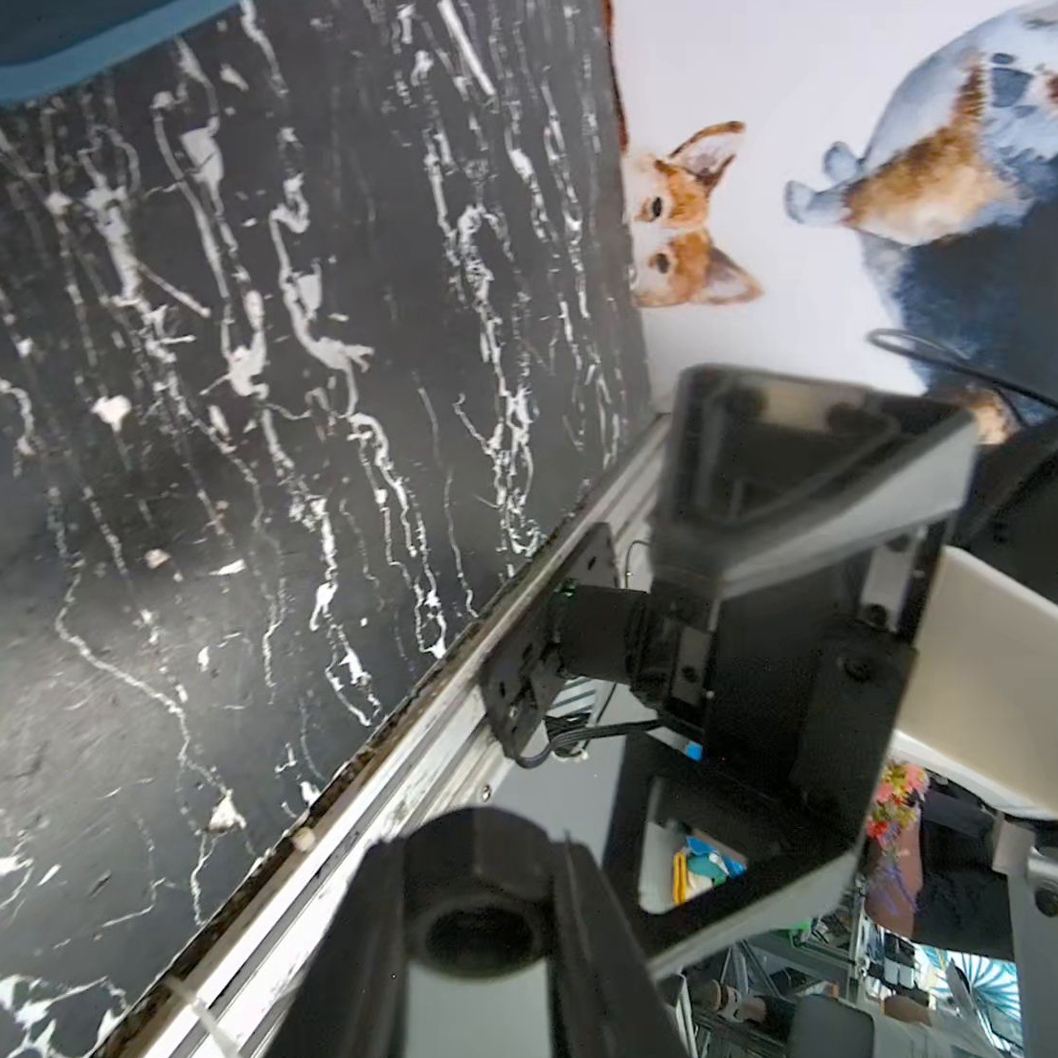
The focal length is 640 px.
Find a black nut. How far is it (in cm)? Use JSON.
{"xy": [480, 883], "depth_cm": 8.5}
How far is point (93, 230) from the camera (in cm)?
21.2
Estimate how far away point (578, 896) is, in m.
0.079
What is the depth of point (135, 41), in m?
0.156
